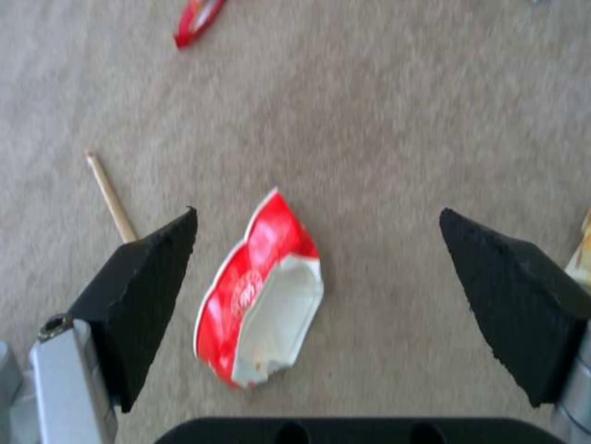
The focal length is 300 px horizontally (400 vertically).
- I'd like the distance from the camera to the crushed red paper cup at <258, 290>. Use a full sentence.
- In camera coordinates, the crushed red paper cup at <258, 290> has a depth of 293 millimetres.
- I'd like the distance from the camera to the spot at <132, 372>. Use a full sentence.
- In camera coordinates, the spot at <132, 372> has a depth of 78 millimetres.
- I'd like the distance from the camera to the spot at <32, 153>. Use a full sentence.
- In camera coordinates, the spot at <32, 153> has a depth of 597 millimetres.
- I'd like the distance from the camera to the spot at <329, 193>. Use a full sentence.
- In camera coordinates, the spot at <329, 193> has a depth of 343 millimetres.
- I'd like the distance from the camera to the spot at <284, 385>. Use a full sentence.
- In camera coordinates, the spot at <284, 385> has a depth of 303 millimetres.
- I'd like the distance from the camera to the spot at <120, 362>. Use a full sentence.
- In camera coordinates, the spot at <120, 362> has a depth of 73 millimetres.
